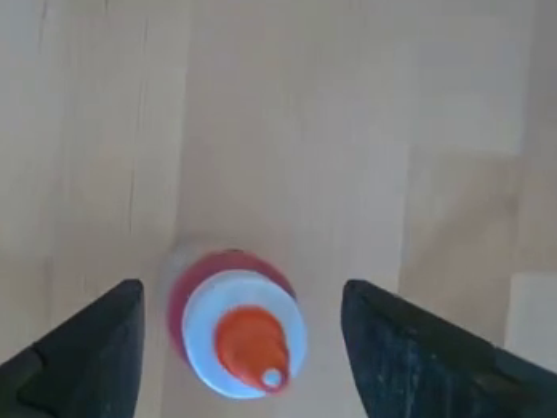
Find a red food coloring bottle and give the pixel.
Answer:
[236,324]

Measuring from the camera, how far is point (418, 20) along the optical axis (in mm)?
220

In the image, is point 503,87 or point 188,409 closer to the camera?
point 188,409

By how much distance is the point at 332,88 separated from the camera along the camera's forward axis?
0.695 feet

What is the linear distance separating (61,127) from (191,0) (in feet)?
0.23

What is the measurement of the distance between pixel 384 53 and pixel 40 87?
135mm

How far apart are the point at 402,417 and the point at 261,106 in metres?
0.14

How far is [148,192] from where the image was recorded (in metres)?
0.19

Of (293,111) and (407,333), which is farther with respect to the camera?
(293,111)

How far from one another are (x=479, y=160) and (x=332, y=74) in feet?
0.23

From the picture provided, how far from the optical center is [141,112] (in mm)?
194

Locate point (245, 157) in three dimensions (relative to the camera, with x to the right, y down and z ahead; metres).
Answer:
(-0.013, -0.020, 0.203)

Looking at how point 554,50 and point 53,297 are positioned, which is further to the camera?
point 554,50

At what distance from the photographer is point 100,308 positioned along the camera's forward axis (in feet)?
0.29

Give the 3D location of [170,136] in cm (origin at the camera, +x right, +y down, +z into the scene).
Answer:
(-4.2, -2.8, 19.6)

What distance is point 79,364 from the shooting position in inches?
2.71

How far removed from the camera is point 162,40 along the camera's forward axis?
0.20 metres

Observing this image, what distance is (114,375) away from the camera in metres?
0.09
